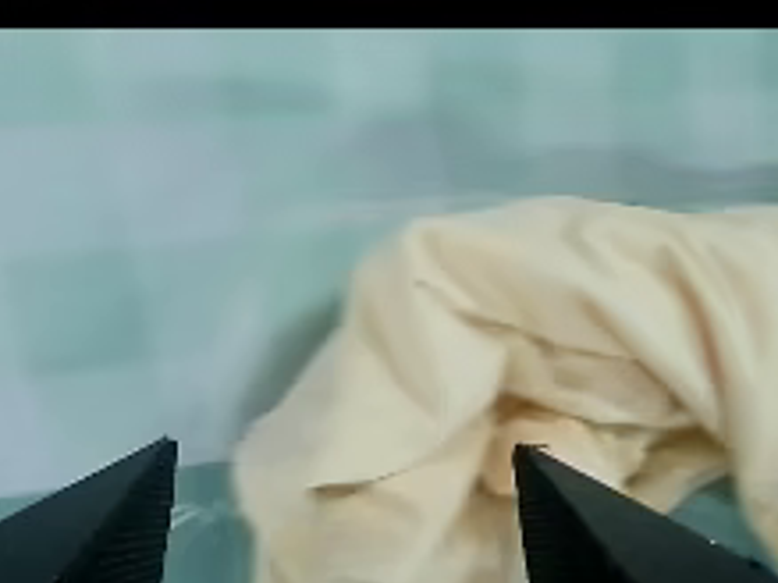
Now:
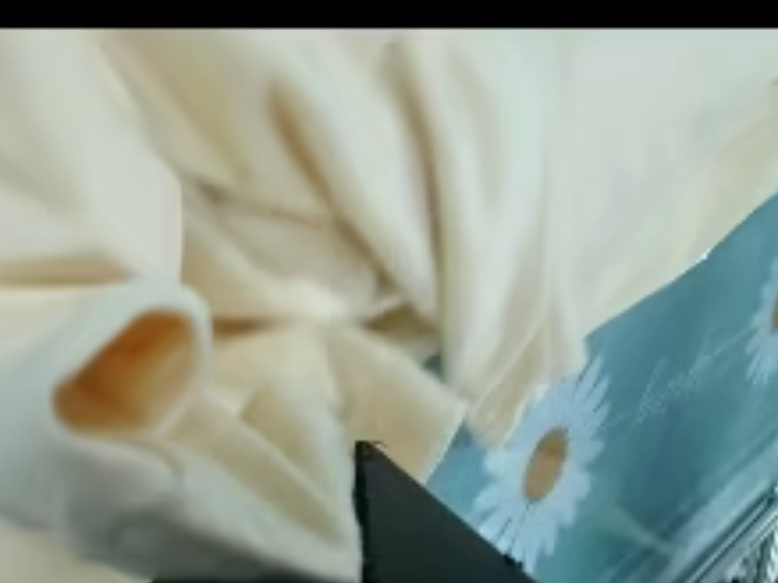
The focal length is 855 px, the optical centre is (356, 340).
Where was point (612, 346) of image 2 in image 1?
out of view
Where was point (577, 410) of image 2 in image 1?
out of view
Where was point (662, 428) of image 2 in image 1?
out of view
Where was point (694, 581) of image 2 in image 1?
out of view
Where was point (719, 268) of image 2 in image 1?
out of view
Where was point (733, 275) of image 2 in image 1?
out of view
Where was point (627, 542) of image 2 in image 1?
out of view
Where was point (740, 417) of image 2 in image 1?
out of view
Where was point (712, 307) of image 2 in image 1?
out of view
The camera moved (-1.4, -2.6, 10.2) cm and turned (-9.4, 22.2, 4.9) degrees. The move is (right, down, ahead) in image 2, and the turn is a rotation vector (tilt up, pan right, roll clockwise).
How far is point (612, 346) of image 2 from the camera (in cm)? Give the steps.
Same point in image 1: out of view, so can't triangulate
Depth ~ 43.3 cm
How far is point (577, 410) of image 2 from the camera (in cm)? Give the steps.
Same point in image 1: out of view, so can't triangulate
Depth ~ 42.7 cm
